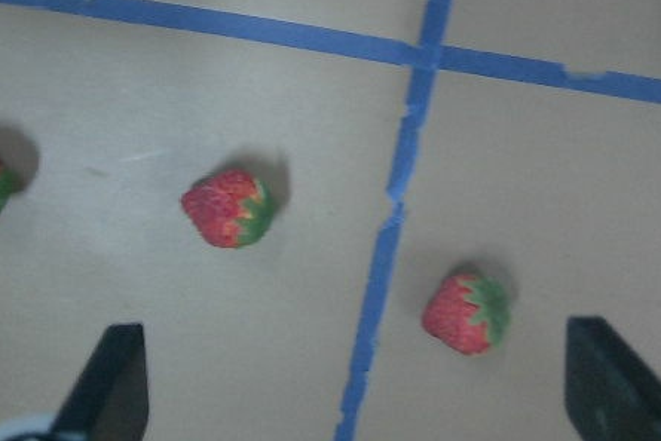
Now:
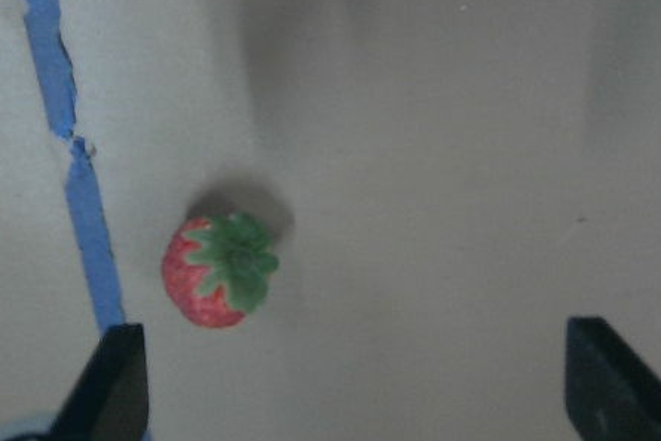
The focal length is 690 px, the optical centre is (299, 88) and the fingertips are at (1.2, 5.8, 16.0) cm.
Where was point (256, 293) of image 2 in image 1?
[501, 335]
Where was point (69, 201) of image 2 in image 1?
[377, 240]
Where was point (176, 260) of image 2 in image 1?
[453, 297]
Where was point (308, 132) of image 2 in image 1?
[549, 238]
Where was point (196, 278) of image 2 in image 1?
[470, 311]
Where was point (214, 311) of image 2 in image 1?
[474, 337]
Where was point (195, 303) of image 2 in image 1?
[462, 329]
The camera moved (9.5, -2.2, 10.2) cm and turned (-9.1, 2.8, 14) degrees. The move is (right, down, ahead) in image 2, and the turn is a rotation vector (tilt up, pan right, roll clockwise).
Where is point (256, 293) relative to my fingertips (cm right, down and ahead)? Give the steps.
In image 1: (501, 335)
Lens distortion: small
Corrected for the turn = (501, 335) rotated by (9.1, -2.8, -14) degrees = (496, 167)
Parallax in x = 496 − 256 = 240 px
Pixels from centre = 496 − 299 = 197 px
Depth = (focal length × move right − pixels from centre × move ahead) ÷ parallax = (690 × 9.5 − 197 × 10.2) ÷ 240 = (6555 − 2009.4) ÷ 240 = 4545.6 ÷ 240 = 18.9 cm
Right of the camera = (x − centre x) × depth ÷ focal length = (256 − 299) × 18.9 ÷ 690 = -1.2 cm
Down from the camera = (y − centre y) × depth ÷ focal length = (293 − 88) × 18.9 ÷ 690 = 5.6 cm
Offset = (right, down, depth) − fingertips = (-1.2, 5.6, 18.9) − (1.2, 5.8, 16.0) = (-2.4, -0.2, 2.9) cm
If I closed now, would that point be between the fingertips? no
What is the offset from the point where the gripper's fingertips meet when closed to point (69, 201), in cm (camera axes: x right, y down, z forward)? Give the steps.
In image 1: (377, 240)
Lens distortion: small
Corrected for the turn = (377, 240) rotated by (9.1, -2.8, -14) degrees = (362, 110)
Parallax in x = 362 − 69 = 293 px
Pixels from centre = 362 − 299 = 63 px
Depth = (focal length × move right − pixels from centre × move ahead) ÷ parallax = (690 × 9.5 − 63 × 10.2) ÷ 293 = (6555 − 642.6) ÷ 293 = 5912.4 ÷ 293 = 20.2 cm
Right of the camera = (x − centre x) × depth ÷ focal length = (69 − 299) × 20.2 ÷ 690 = -6.7 cm
Down from the camera = (y − centre y) × depth ÷ focal length = (201 − 88) × 20.2 ÷ 690 = 3.3 cm
Offset = (right, down, depth) − fingertips = (-6.7, 3.3, 20.2) − (1.2, 5.8, 16.0) = (-7.9, -2.5, 4.2) cm
If I closed now, would that point be between the fingertips? no
